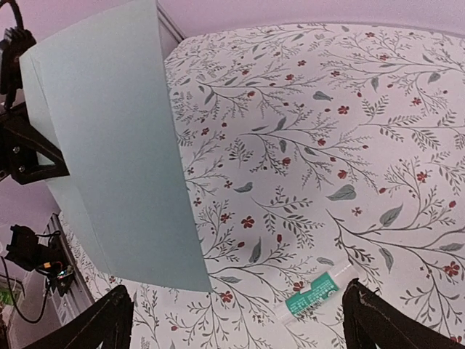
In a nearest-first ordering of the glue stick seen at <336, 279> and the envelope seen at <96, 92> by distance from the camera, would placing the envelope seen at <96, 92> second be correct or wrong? Wrong
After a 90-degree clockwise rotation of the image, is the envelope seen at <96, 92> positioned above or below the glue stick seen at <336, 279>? Above
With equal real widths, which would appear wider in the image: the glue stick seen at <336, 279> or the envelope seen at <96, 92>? The envelope
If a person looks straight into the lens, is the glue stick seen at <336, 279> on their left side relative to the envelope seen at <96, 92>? Yes
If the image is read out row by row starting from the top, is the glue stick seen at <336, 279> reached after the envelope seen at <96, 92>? Yes
